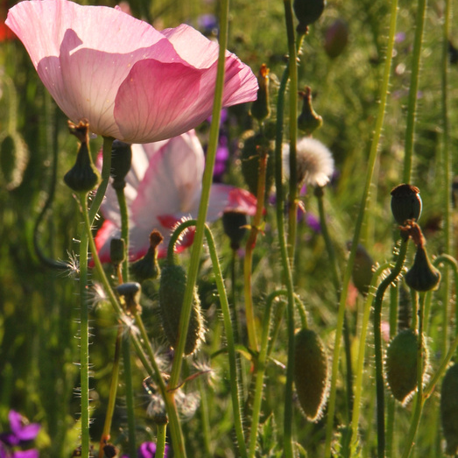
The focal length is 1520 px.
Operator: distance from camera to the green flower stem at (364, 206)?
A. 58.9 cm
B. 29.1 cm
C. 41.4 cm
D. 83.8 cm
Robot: C
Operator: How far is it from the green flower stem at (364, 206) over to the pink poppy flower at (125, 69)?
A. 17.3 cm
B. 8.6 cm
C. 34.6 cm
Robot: B
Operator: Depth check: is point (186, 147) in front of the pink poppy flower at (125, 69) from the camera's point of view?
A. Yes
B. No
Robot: B
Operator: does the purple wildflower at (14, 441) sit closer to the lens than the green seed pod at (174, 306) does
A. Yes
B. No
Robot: B
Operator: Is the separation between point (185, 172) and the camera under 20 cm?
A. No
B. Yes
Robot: A
